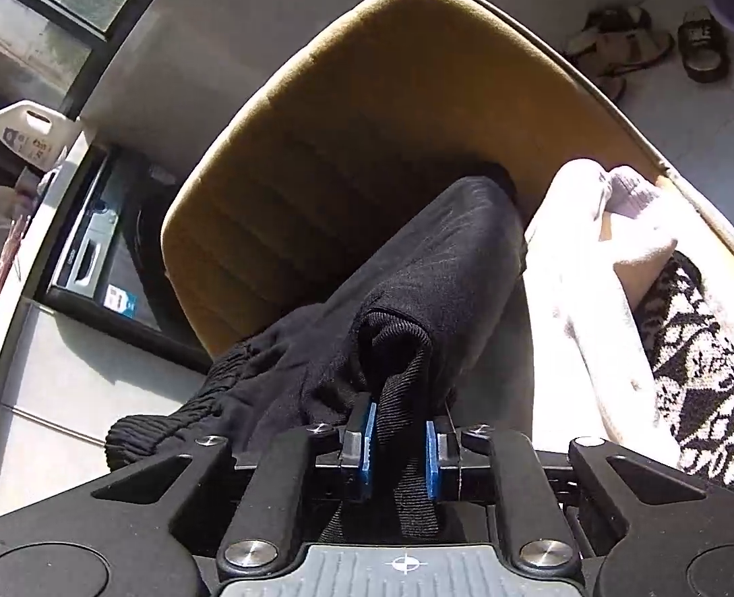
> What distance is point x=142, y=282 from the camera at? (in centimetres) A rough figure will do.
142cm.
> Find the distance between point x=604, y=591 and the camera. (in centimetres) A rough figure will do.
5cm.
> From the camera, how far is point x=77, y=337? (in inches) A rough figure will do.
48in.
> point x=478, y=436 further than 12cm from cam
No.
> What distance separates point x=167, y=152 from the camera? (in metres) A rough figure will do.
1.72m.
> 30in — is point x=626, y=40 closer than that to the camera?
No.
